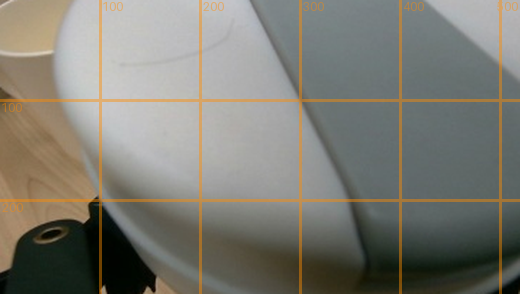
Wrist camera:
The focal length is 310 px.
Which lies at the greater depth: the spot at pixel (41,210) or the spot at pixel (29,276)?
That's the spot at pixel (41,210).
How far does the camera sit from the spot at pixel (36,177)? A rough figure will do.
Roughly 22 centimetres from the viewpoint.
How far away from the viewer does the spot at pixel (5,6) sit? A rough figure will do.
Maybe 18 centimetres.
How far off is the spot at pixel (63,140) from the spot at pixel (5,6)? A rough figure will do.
About 8 centimetres.
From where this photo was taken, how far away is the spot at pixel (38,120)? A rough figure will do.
I'd estimate 25 centimetres.
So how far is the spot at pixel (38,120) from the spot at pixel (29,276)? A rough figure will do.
Best guess: 23 centimetres.
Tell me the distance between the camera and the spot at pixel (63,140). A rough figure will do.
Roughly 21 centimetres from the viewpoint.
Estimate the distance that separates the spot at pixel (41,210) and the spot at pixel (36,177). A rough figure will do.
Looks like 3 centimetres.
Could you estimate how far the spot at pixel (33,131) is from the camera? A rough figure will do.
Around 25 centimetres.
